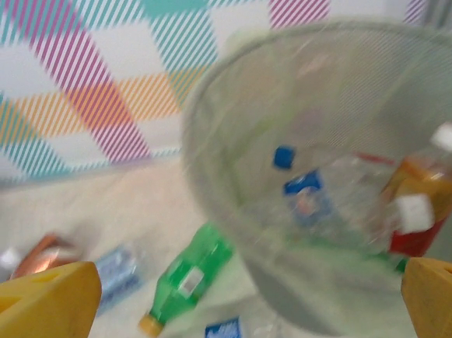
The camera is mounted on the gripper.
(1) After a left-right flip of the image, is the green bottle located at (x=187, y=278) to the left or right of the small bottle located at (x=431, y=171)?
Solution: Right.
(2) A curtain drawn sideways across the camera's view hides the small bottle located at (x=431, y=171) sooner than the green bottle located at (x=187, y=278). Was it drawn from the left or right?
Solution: Right.
